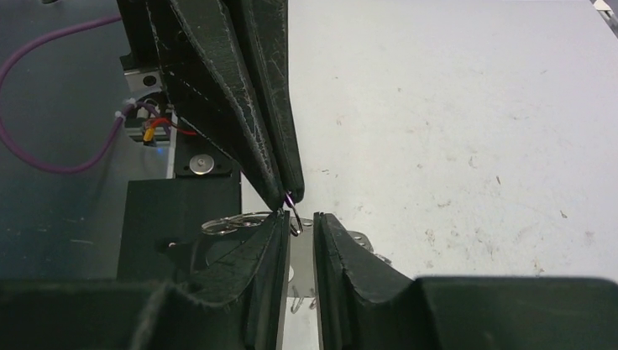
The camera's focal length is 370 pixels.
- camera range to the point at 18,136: 18 inches
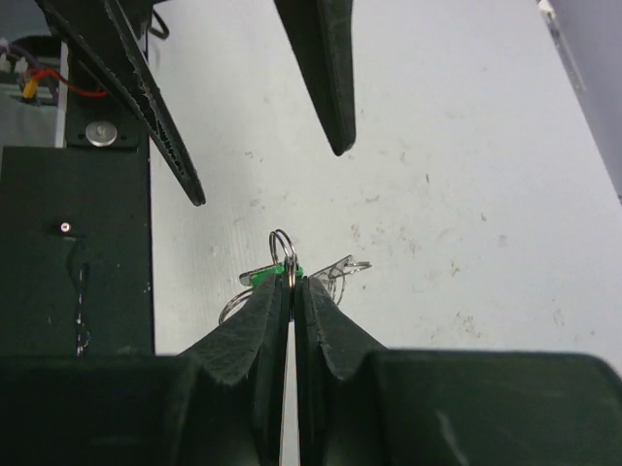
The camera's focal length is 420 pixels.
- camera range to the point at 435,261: 20 inches
